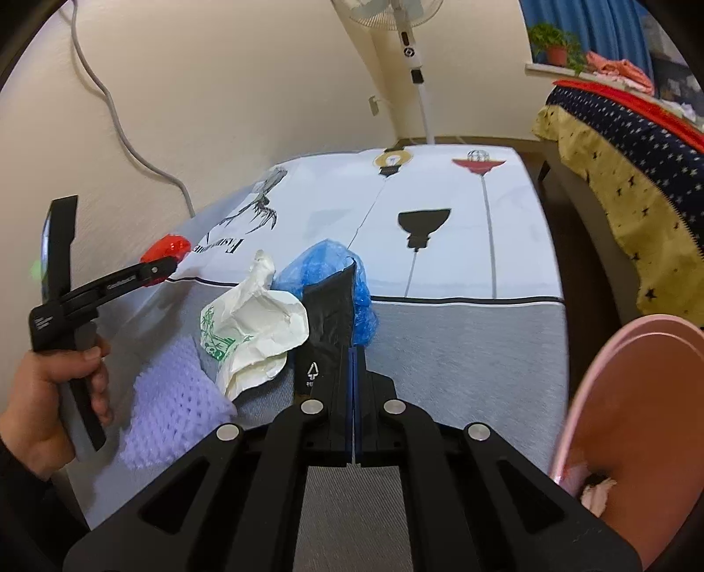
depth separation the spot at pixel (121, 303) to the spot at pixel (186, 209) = 90 mm
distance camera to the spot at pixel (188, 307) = 270 mm
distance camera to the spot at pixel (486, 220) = 231 mm
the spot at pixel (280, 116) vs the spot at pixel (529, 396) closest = the spot at pixel (529, 396)
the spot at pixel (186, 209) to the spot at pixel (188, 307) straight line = 198 mm
